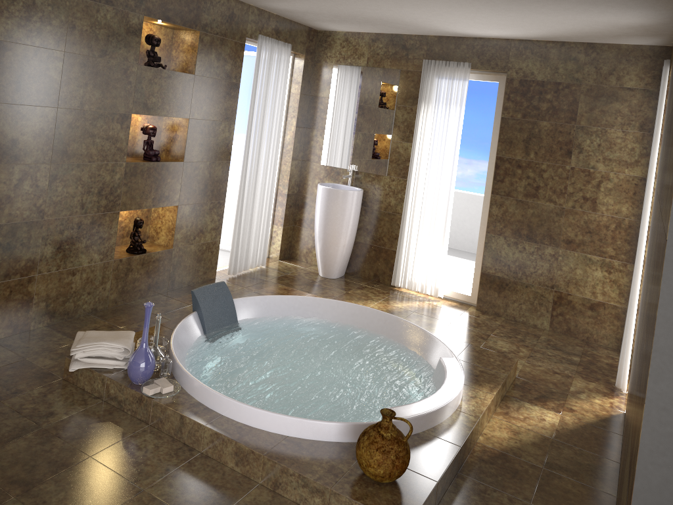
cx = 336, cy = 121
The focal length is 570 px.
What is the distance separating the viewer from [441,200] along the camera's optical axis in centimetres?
539

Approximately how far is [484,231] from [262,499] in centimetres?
345

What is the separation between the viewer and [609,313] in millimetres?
4671

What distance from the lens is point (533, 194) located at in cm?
501

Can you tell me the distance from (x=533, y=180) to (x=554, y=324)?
48.6 inches

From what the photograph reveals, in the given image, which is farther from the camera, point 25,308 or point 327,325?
point 327,325

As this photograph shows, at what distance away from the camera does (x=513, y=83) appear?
202 inches

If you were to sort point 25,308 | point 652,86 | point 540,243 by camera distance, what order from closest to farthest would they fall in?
point 25,308
point 652,86
point 540,243

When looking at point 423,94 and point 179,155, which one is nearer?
point 179,155

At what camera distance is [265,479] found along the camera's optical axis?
2417 millimetres

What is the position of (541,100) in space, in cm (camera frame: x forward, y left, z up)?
(502, -181, 18)

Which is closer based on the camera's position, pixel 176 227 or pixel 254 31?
pixel 176 227

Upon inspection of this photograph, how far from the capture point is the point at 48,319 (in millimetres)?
3718

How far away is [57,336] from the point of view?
3.57 meters

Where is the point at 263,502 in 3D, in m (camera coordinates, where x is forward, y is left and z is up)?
(2.32, 0.30, -1.55)

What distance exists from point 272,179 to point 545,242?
2600 mm

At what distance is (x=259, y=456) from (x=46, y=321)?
202 cm

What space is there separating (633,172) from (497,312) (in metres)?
1.69

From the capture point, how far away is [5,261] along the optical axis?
342 centimetres

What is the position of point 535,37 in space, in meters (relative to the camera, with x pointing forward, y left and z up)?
(4.97, -1.74, 0.73)

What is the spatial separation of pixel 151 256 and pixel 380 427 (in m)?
2.65

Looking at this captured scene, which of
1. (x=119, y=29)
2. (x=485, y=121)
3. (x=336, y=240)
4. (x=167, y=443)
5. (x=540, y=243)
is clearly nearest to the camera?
(x=167, y=443)

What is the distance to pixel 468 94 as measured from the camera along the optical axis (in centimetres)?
2008
